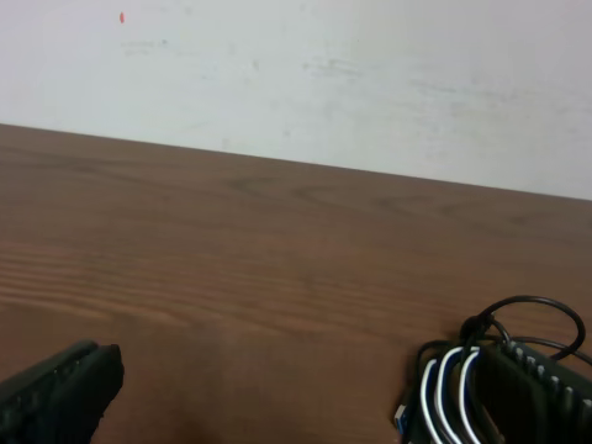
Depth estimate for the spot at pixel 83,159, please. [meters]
~0.528 meters
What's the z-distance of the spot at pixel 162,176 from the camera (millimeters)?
~518 millimeters
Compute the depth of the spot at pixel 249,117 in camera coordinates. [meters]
~0.574 meters
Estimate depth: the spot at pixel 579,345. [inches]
~13.4 inches
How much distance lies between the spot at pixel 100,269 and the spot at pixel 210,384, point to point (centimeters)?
~15.7 centimeters
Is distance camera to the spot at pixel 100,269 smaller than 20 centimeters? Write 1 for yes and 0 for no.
0
